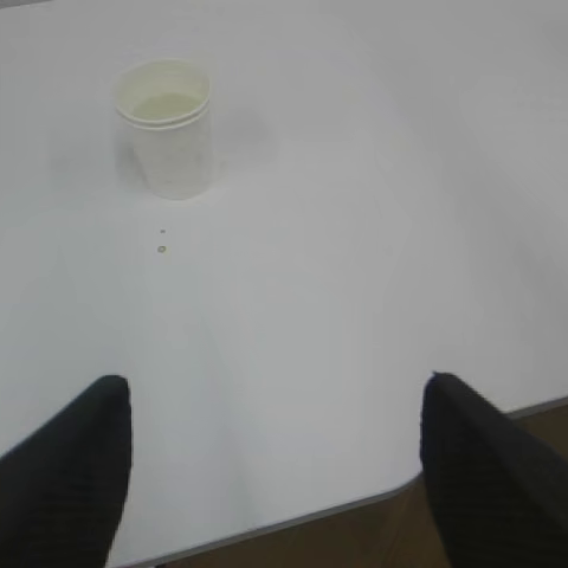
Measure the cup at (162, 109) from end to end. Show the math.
True size: about 10.5 cm
Edges: (161, 60), (165, 198)
Size in the image = sqrt((165 - 161)^2 + (198 - 60)^2) = 138 px
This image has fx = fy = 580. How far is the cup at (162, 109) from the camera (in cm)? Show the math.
Depth = focal length * true size / size in the image = 580 * 10.5 / 138 = 44.1 cm
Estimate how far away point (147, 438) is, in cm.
35.5
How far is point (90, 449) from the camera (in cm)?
9.5
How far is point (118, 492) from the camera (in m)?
0.110
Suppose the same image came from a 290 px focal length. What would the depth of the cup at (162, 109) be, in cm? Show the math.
Depth = focal length * true size / size in the image = 290 * 10.5 / 138 = 22.1 cm
